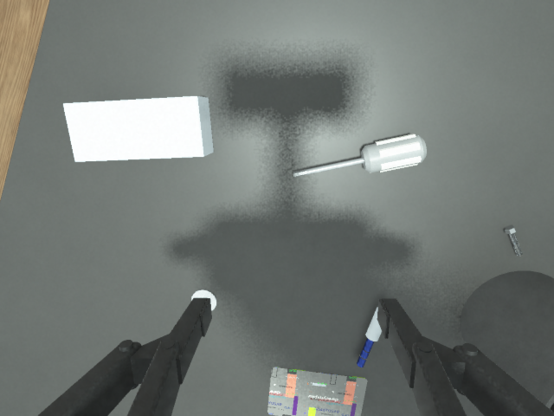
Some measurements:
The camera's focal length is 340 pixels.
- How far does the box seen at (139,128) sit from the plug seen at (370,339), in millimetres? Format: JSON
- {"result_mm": 240}
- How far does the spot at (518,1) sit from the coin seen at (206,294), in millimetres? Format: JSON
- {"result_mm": 305}
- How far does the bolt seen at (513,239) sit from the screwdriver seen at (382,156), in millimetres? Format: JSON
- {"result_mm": 124}
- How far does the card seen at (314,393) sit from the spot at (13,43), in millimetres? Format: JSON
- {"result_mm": 1142}
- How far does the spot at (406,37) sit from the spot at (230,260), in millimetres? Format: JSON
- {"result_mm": 207}
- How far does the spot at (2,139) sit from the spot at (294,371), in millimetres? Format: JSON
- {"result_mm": 1126}
